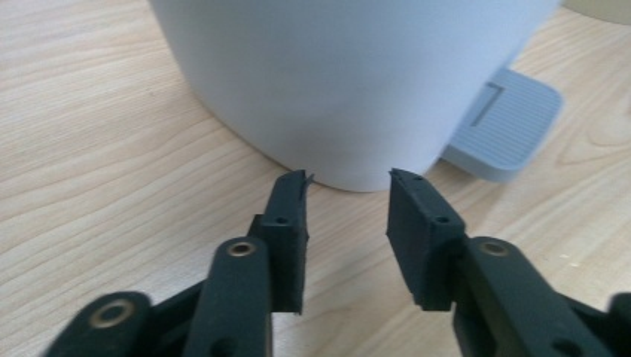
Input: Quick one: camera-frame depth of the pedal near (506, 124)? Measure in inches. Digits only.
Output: 5.9
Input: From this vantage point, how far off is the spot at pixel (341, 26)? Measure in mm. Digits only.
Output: 92
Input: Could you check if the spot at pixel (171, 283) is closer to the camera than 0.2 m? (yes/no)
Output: Yes
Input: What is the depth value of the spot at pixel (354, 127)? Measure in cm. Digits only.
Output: 12.4
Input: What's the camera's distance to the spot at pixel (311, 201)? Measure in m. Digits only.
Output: 0.161
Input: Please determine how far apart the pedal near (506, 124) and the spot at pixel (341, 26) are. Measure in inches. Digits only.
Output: 4.0
